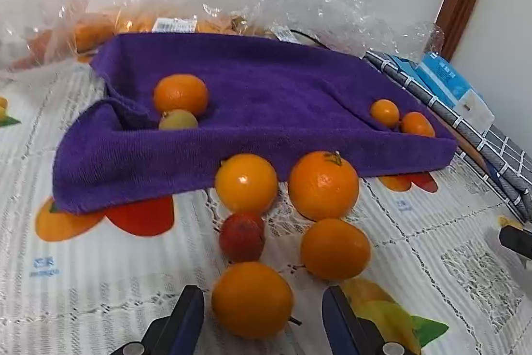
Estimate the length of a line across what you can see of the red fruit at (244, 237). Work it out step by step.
True size ≈ 2.2 cm
Opposite edges: (218, 237), (264, 237)
Size in the image = 264 − 218 = 46 px
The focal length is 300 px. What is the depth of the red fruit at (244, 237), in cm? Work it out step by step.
Depth = focal length × true size / size in the image = 300 × 2.2 / 46 = 14.3 cm
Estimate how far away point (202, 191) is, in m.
0.174
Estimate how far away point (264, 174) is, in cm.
15.6
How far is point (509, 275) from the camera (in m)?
0.196
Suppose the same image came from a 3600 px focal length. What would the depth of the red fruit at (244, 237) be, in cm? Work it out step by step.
Depth = focal length × true size / size in the image = 3600 × 2.2 / 46 = 172.2 cm
